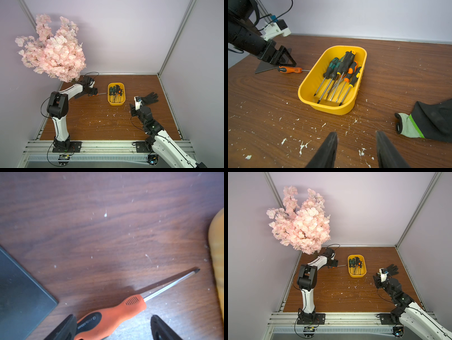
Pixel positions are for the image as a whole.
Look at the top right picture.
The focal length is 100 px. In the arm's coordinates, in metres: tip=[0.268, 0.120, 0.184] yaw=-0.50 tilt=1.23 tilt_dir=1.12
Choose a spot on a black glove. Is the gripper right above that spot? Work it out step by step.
Black glove: pixel (444, 119)
Where the gripper would land: (364, 163)
Offset right in the image: about 0.194 m
Offset up in the image: about 0.074 m
Image right, in the arm's axes = (cos(yaw), sin(yaw)) = (cos(-0.50), sin(-0.50)) = (0.878, -0.479)
Image up, in the arm's axes = (-sin(yaw), cos(yaw)) = (0.479, 0.878)
Move = offset right * image right + offset up * image up = 0.194 * (0.878, -0.479) + 0.074 * (0.479, 0.878) = (0.206, -0.028) m
Target = tip + move = (0.268, 0.120) + (0.206, -0.028) = (0.474, 0.092) m
Distance to move = sqrt(0.206^2 + (-0.028)^2) = 0.208 m
Lined up (within 0.02 m)? 0.208 >= 0.02, so no
